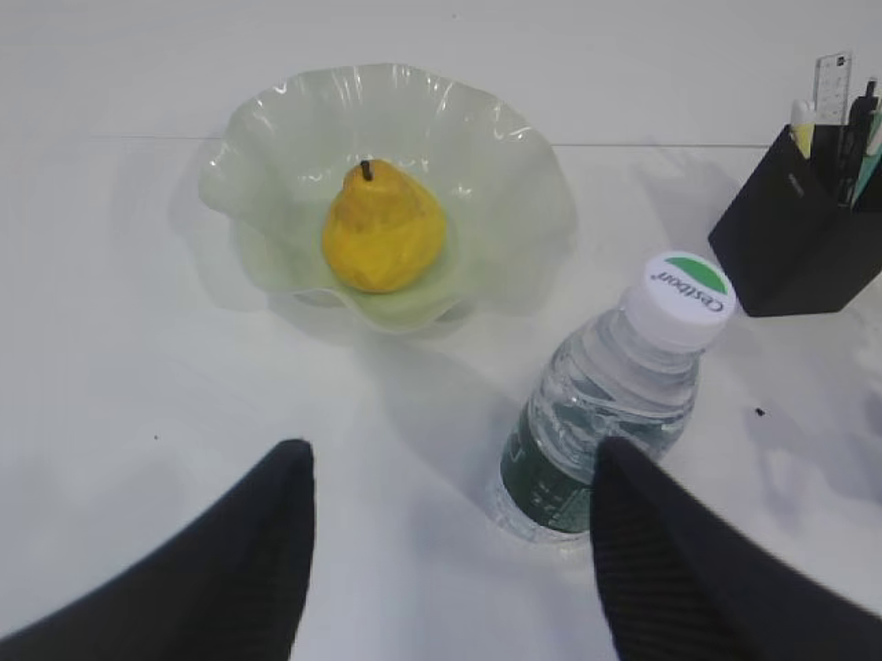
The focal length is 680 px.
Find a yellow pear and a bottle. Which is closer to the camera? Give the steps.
Yellow pear: pixel (383, 234), depth ≈ 37.0 cm
Bottle: pixel (623, 375), depth ≈ 24.0 cm
Depths: 24.0 < 37.0
Closer: bottle
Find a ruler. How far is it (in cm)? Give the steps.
Position in the image: (831, 68)
Opposite edges: (833, 55), (833, 124)
Apparent span = 124 − 55 = 69 px
Actual span ≈ 3.9 cm
Distance = focal length × actual span / apparent span = 680 × 3.9 / 69 = 38.4 cm
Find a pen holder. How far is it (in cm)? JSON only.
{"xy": [797, 254], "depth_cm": 40.7}
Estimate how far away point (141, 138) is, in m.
0.465
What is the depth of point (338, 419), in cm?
36.5
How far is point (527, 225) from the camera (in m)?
0.430
